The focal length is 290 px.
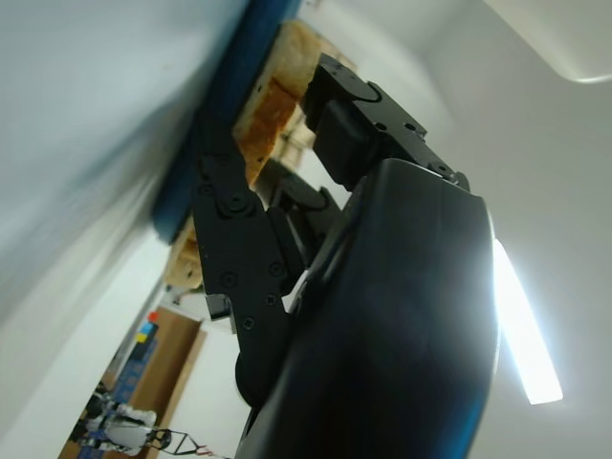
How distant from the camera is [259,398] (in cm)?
6.3
